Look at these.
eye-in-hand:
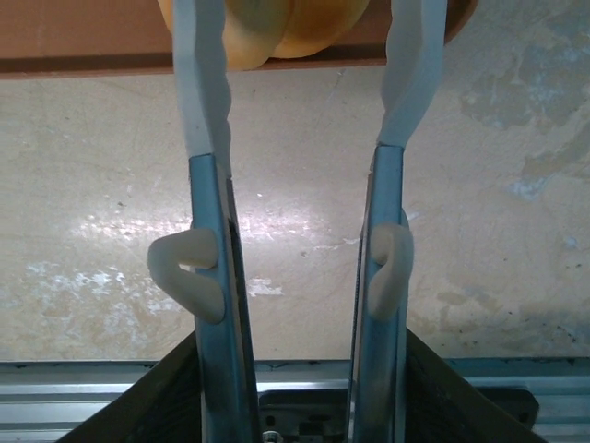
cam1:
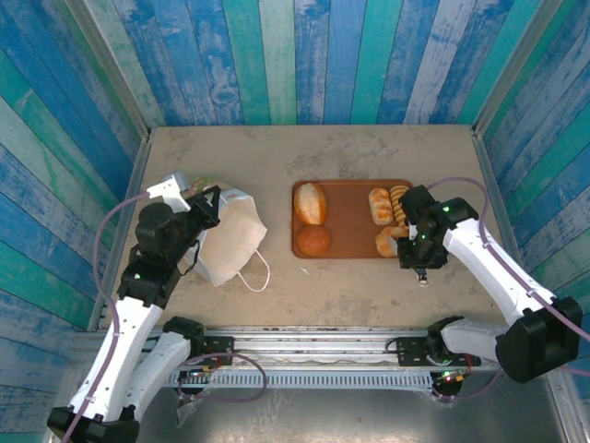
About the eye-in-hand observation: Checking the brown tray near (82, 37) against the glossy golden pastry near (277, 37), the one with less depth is the glossy golden pastry.
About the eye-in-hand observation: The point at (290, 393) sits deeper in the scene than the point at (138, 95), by seventy-nine millimetres.
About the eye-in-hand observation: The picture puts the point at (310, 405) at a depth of two hundred fifty-four millimetres.
